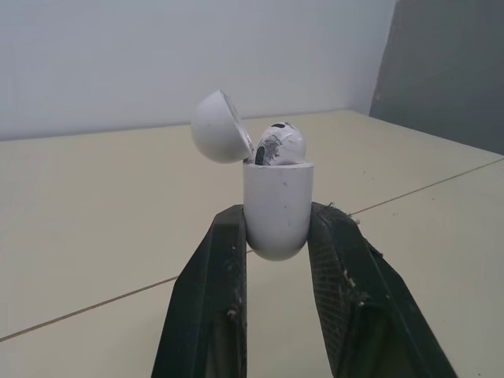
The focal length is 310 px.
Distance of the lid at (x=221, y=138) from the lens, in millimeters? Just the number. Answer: 83
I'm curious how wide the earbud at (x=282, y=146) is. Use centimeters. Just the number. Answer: 1.3
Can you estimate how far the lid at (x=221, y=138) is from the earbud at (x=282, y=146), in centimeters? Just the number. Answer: 1.6
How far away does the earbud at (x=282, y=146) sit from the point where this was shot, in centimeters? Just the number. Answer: 8.2
